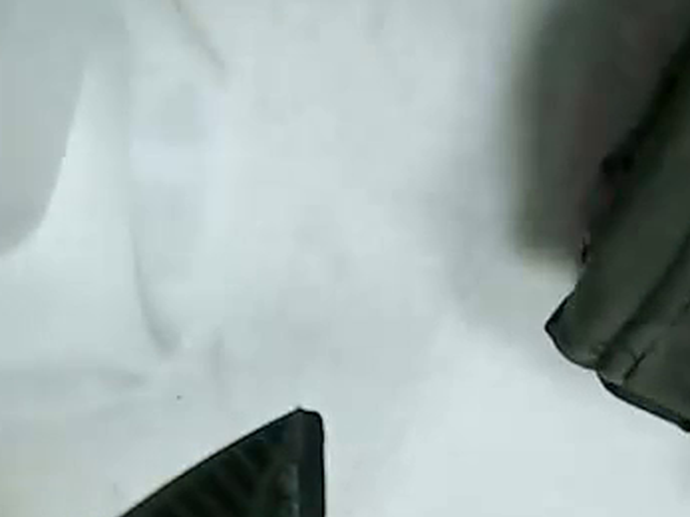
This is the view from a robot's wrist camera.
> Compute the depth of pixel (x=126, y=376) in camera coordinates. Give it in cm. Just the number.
21.5
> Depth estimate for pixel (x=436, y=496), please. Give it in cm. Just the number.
22.2
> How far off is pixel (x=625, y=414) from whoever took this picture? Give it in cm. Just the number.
20.8
